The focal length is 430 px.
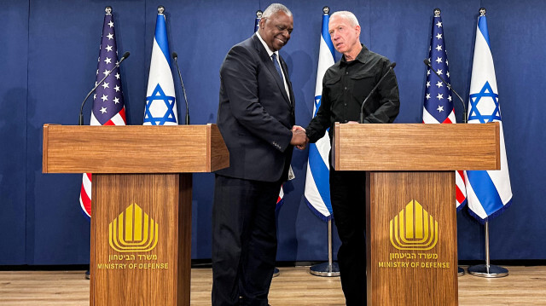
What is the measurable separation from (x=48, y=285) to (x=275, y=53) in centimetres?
246

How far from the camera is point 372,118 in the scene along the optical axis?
225 cm

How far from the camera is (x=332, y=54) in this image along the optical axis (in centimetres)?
365

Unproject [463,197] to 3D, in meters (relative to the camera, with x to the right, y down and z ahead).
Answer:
(1.55, 0.36, 3.50)

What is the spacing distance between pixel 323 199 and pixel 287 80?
4.53 feet

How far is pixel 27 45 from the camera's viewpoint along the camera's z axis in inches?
149

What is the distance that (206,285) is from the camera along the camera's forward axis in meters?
3.13

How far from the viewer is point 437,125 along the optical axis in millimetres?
1729

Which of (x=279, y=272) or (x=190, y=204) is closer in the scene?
(x=190, y=204)

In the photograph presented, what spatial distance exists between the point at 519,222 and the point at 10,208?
4453 millimetres

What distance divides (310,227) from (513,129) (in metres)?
1.99

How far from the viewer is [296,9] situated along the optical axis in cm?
386

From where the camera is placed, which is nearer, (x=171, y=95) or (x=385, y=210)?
(x=385, y=210)

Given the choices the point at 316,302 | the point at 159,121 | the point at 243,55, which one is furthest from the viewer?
the point at 159,121

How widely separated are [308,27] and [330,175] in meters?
1.85

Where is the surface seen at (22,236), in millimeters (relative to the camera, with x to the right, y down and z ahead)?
(-2177, 727, 3738)

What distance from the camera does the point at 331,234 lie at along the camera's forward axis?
3598 mm

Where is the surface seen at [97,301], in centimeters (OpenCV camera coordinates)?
(-70, 59, 171)

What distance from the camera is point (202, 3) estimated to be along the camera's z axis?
12.7 feet

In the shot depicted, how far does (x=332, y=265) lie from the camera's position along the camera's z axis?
3.57 m

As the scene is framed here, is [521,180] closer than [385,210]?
No

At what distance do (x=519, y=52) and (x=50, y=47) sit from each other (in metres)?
4.16

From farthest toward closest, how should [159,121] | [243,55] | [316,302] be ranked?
[159,121]
[316,302]
[243,55]
